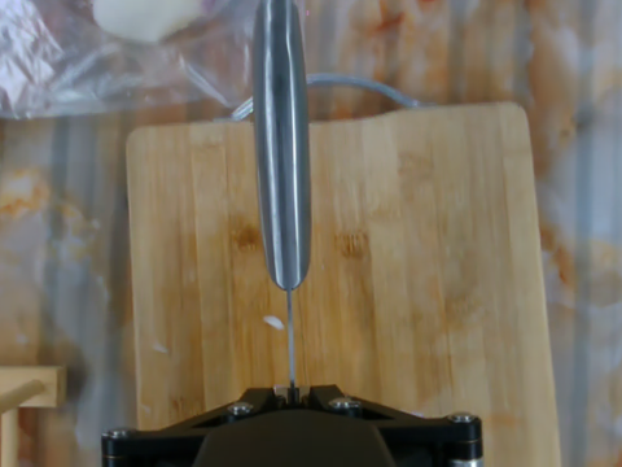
Along the camera's viewing axis, the point at (166,139) is 34.6 cm out.
The point at (61,92) appears at a camera distance of 35.9 cm.
The point at (486,47) sits 37.0 cm from the camera.
In camera coordinates, the point at (449,363) has a depth of 33.7 cm.
